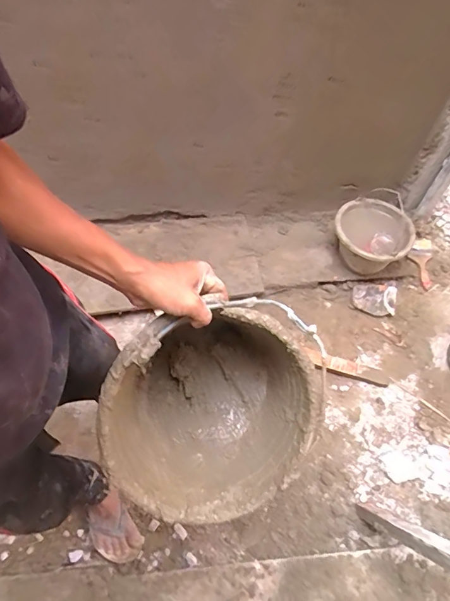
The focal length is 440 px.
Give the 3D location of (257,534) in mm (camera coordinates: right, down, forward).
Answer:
(84, 605, 1130)

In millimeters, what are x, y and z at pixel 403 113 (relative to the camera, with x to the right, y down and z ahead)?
(530, -554, 1298)

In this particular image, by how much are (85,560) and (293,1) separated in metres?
1.388

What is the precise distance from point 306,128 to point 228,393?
912 millimetres

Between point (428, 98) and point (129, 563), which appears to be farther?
point (428, 98)

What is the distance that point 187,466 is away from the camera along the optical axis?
66.7cm

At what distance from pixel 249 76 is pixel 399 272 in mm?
796

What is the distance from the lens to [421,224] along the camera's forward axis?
1573 mm

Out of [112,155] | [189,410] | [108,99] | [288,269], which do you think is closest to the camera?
[189,410]

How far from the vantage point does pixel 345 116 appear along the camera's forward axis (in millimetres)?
1295

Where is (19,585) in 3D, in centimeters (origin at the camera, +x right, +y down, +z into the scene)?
(-48.3, 67.1, 103.1)

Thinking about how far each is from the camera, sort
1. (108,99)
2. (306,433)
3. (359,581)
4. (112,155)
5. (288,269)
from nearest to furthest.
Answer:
(306,433), (359,581), (108,99), (112,155), (288,269)

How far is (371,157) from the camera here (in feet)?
4.671

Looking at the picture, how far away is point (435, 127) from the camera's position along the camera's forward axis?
130.1 cm

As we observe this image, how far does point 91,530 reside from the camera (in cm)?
111.1

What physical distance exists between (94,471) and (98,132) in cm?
91.0

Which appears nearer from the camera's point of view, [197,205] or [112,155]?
[112,155]

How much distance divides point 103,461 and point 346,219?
3.730ft

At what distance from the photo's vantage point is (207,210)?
4.965 feet

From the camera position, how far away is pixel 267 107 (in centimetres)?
123.0

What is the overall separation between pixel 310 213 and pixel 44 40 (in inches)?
37.90

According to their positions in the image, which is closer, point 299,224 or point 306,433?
point 306,433

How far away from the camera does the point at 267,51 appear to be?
1.070 m
